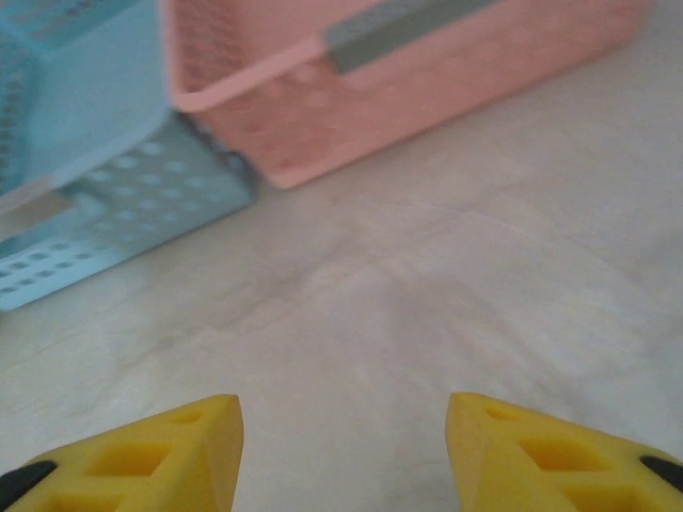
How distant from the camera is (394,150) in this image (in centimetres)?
22.3

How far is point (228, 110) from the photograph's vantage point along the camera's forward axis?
0.163 metres

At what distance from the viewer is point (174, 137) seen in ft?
0.577

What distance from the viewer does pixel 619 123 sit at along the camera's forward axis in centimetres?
18.6

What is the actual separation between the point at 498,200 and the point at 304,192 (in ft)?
0.333

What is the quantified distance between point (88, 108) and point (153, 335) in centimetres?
22.2

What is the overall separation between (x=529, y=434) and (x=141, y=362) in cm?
21.3

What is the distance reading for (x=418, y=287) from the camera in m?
0.190

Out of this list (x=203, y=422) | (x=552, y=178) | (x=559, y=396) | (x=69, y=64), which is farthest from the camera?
(x=69, y=64)

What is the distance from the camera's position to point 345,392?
184 mm

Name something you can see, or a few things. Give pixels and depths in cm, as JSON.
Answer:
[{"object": "blue basket", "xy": [107, 171], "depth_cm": 18.0}, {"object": "pink basket", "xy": [427, 85], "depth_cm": 18.5}]

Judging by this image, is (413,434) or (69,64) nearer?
(413,434)

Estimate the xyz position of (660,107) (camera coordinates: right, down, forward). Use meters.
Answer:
(0.142, -0.066, 0.183)

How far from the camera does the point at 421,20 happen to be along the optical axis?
0.471ft

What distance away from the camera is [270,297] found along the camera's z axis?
0.216 m

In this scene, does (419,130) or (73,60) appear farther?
(73,60)

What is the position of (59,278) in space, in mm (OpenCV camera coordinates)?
(-171, 13, 256)

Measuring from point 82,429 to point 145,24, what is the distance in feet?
1.067
